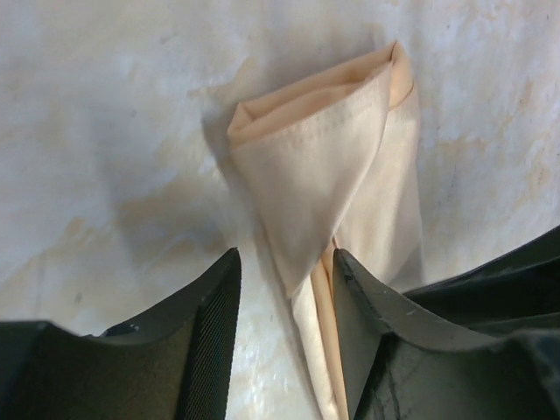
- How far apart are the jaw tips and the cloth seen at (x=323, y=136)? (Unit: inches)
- The fingertips are 1.9 inches from the cloth seen at (x=323, y=136).
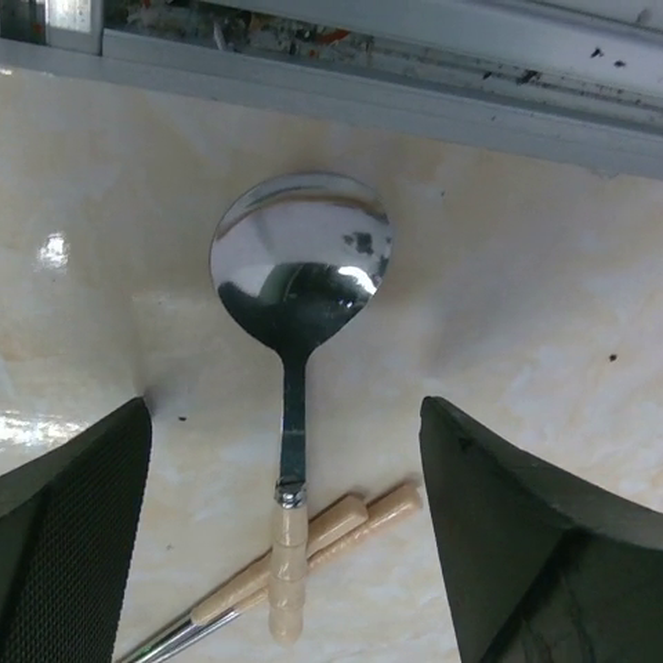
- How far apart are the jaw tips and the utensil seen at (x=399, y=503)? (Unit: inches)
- The fingertips are 2.4 inches from the utensil seen at (x=399, y=503).
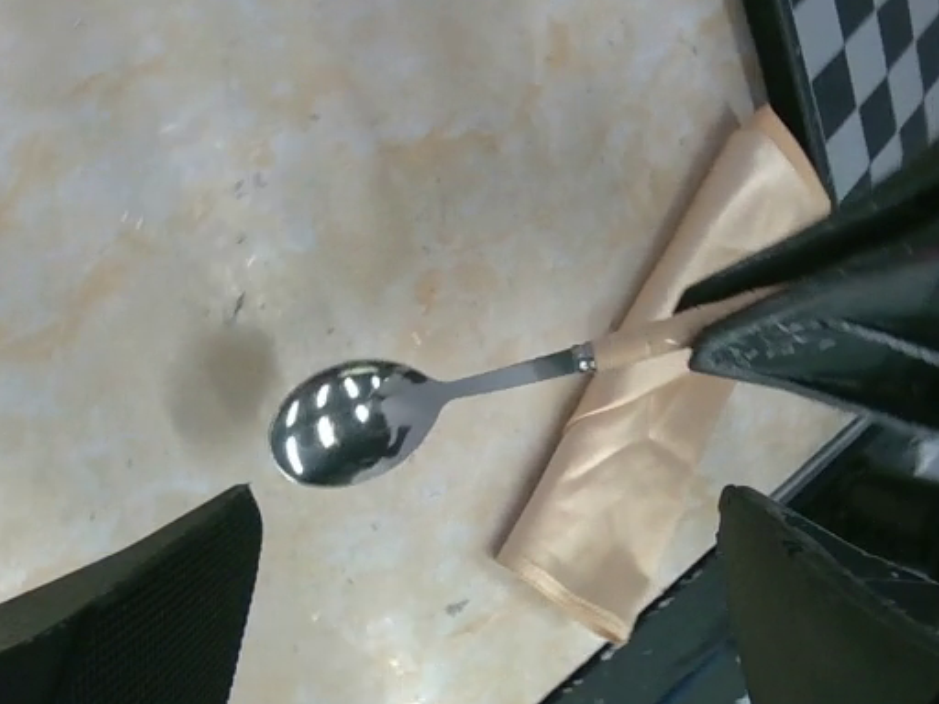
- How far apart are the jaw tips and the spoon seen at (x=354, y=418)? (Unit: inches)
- The fingertips are 3.2 inches from the spoon seen at (x=354, y=418).
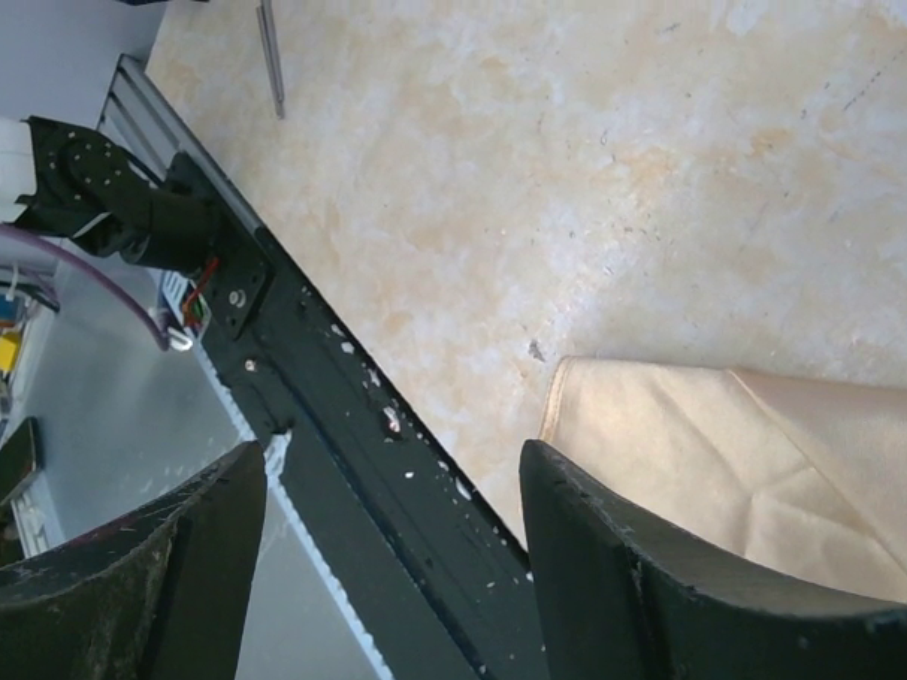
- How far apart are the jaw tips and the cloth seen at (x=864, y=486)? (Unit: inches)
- The fingertips are 7.2 inches from the cloth seen at (x=864, y=486).
